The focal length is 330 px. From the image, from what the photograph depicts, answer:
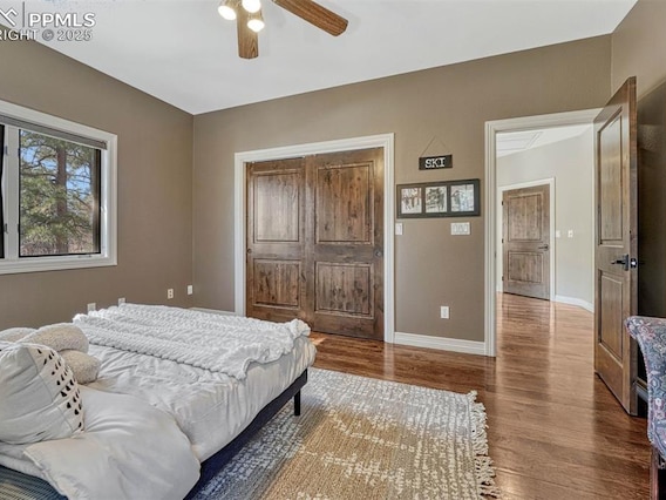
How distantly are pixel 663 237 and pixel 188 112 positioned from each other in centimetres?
480

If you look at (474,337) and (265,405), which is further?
(474,337)

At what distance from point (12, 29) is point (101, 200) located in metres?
1.47

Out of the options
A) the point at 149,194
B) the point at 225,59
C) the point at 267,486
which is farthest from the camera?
the point at 149,194

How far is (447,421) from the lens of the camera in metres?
1.92

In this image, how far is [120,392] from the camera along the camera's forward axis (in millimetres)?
1168

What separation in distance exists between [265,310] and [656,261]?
3.55 metres

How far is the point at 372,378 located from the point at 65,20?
3.65 meters

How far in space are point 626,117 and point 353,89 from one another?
2323 mm

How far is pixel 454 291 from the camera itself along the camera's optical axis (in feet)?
10.5

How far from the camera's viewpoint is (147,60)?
3.03m

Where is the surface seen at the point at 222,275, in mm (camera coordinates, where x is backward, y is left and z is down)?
(-4272, 1450, 328)

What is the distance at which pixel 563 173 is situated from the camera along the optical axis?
18.4 ft

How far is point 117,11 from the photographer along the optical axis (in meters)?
2.37

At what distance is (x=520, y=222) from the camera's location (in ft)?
20.6

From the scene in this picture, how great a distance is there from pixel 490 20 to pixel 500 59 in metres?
0.56

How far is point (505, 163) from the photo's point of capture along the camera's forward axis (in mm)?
6594

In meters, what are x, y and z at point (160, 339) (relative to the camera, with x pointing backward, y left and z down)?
(-1.63, 0.87, 0.45)

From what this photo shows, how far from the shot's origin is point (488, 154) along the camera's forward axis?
306cm

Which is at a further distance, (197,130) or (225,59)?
(197,130)

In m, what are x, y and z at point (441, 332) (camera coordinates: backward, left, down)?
(-3.24, -1.05, 0.80)

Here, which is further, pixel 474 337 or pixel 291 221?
pixel 291 221

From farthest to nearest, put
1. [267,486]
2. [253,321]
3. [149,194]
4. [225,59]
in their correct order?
[149,194] → [225,59] → [253,321] → [267,486]
